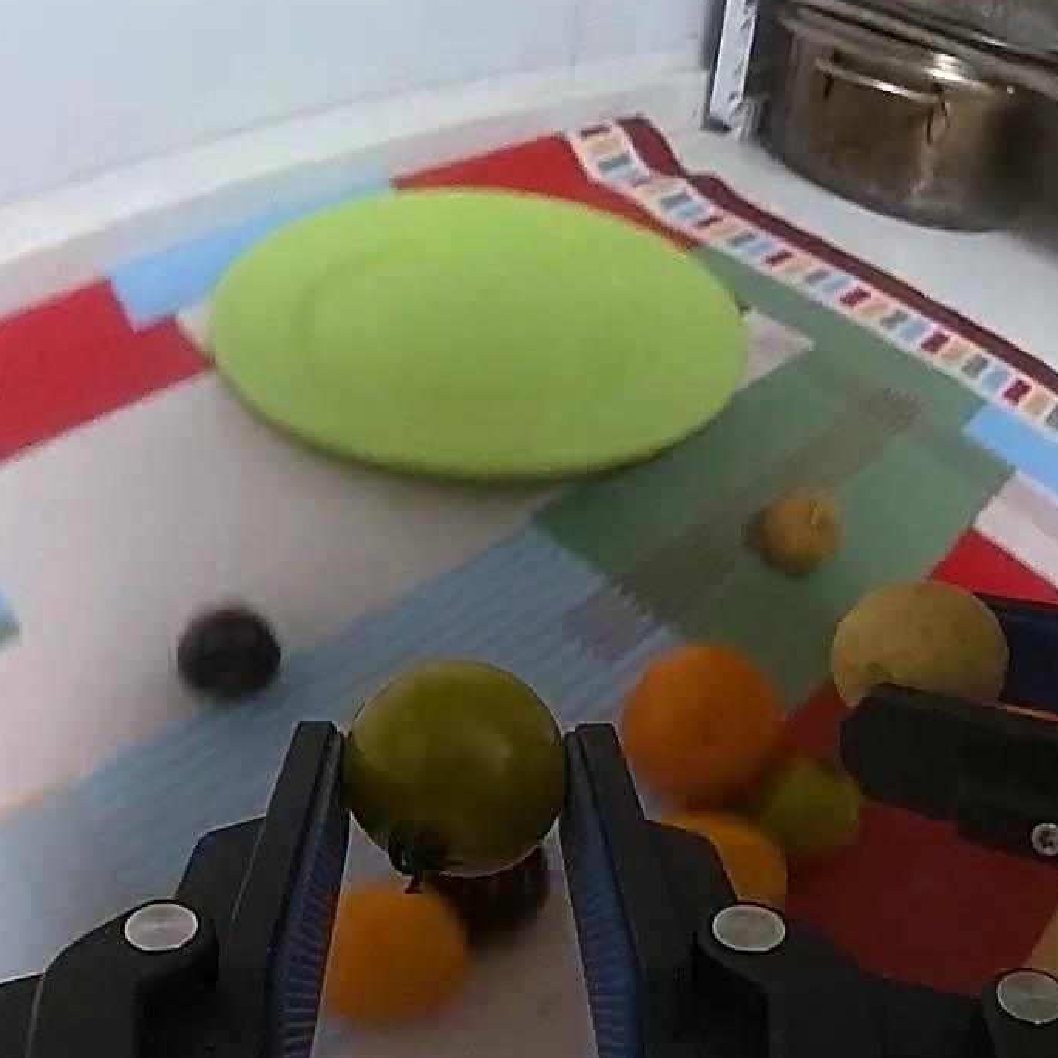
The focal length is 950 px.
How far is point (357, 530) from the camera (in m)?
0.31
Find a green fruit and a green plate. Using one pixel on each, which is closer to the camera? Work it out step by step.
Green fruit: at (450, 760), depth ≈ 10.6 cm
Green plate: at (450, 335), depth ≈ 39.1 cm
Comparison: 10.6 < 39.1
Closer to the camera: green fruit
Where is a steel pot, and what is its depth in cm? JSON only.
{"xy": [879, 119], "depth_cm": 50.0}
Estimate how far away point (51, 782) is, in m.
0.23
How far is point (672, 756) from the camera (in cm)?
22.0
